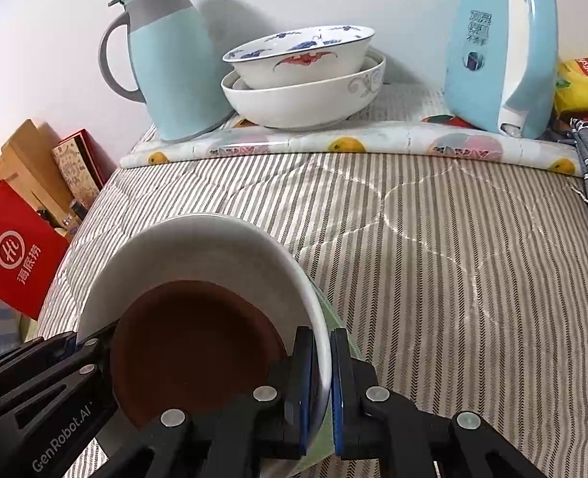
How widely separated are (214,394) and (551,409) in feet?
0.69

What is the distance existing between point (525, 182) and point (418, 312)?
0.19 meters

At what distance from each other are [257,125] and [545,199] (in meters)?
0.34

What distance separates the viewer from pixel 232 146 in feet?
1.05

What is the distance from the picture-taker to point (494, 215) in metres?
0.22

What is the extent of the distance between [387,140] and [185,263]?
22.4cm

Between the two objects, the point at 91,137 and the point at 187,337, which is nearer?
the point at 187,337

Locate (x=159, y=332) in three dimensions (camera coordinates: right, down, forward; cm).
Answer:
(-5.6, 3.7, 10.8)

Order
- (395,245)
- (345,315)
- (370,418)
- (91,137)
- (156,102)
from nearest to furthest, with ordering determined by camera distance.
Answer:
(370,418) → (345,315) → (395,245) → (156,102) → (91,137)

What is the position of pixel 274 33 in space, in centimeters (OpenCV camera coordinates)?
(-3.7, -31.2, 36.8)

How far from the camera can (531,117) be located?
0.23 meters

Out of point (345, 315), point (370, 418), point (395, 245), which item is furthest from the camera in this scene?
point (395, 245)

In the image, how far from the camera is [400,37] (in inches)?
13.17

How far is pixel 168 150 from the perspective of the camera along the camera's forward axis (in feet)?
1.15

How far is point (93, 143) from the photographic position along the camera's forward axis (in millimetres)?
604

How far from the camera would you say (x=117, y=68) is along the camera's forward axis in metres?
0.44

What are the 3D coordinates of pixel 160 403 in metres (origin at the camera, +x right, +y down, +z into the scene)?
(-0.055, 0.064, 0.096)

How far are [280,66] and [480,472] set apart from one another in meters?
0.31

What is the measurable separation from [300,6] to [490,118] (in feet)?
0.98

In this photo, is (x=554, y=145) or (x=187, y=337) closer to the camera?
(x=187, y=337)

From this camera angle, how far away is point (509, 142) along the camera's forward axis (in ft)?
0.75

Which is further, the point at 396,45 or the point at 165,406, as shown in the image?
the point at 396,45

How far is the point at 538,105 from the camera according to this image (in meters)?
0.21
